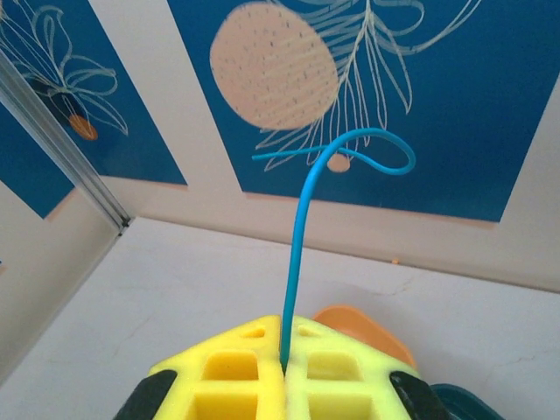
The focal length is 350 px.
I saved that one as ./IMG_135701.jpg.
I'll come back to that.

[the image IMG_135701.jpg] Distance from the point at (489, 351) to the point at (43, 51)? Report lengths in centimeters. about 82.1cm
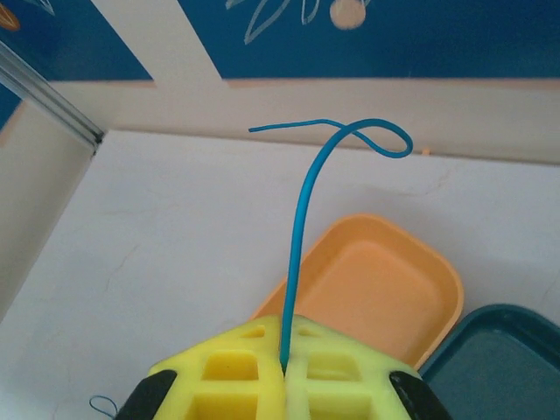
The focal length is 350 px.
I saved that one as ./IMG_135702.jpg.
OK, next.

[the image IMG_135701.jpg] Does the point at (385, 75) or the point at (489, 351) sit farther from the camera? the point at (489, 351)
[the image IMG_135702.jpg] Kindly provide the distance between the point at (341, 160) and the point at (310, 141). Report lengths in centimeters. about 6.4cm
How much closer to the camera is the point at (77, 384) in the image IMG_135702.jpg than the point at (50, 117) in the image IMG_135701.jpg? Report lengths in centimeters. 18.2cm
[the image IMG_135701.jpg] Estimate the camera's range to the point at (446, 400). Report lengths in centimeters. about 43.2cm
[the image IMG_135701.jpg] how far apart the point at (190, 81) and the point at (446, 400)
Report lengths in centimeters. about 54.6cm
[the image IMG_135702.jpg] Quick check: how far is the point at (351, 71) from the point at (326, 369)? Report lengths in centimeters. about 39.1cm
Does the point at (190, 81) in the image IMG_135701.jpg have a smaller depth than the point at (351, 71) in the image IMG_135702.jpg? no
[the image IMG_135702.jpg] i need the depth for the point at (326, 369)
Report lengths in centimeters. about 7.4cm
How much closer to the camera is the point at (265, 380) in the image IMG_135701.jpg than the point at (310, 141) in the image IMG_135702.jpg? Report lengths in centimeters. 49.1cm
